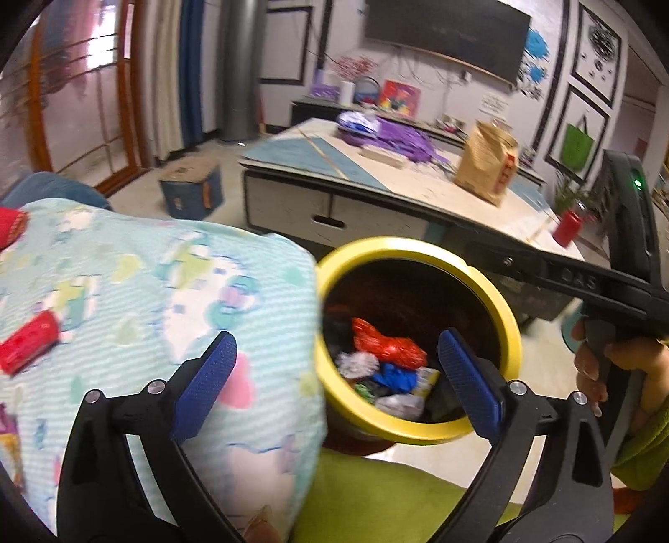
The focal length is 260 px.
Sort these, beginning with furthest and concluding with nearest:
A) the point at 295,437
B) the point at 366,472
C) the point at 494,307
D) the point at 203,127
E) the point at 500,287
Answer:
1. the point at 203,127
2. the point at 500,287
3. the point at 494,307
4. the point at 366,472
5. the point at 295,437

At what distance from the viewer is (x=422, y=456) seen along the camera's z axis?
521 millimetres

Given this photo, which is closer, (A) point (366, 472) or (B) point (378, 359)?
(A) point (366, 472)

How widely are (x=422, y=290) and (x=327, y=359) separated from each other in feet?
0.721

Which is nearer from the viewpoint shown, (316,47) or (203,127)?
(316,47)

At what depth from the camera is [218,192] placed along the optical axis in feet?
3.931

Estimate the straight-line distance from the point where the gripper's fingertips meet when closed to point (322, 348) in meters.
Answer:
0.105

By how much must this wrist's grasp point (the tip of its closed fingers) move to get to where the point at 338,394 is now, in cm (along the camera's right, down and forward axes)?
(0.4, 7.1, 6.3)

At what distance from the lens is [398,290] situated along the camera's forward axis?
0.389 meters

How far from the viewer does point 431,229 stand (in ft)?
2.273

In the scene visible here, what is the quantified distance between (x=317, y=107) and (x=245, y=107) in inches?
27.82

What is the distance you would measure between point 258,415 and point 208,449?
0.122ft

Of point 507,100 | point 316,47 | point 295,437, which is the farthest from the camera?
point 316,47

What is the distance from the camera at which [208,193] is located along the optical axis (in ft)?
3.600

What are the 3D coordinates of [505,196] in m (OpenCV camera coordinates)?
(0.677, -0.274, 0.828)

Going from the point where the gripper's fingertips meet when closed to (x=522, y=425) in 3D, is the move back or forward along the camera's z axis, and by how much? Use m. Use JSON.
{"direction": "back", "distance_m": 0.085}

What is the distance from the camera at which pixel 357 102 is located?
1757mm

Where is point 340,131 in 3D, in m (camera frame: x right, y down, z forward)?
(0.029, -0.605, 1.044)

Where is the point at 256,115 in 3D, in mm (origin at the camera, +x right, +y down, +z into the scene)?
(-690, -1342, 1944)

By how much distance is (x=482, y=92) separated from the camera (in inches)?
55.69

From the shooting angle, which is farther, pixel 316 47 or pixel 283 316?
pixel 316 47

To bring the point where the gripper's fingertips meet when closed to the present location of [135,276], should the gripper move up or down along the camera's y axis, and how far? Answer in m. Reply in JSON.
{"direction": "up", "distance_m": 0.025}

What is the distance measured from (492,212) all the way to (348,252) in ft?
2.040

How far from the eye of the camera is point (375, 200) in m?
0.688

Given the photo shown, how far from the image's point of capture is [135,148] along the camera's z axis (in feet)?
4.607

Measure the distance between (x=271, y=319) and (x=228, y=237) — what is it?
10.5cm

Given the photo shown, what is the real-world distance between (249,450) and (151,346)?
9.7 cm
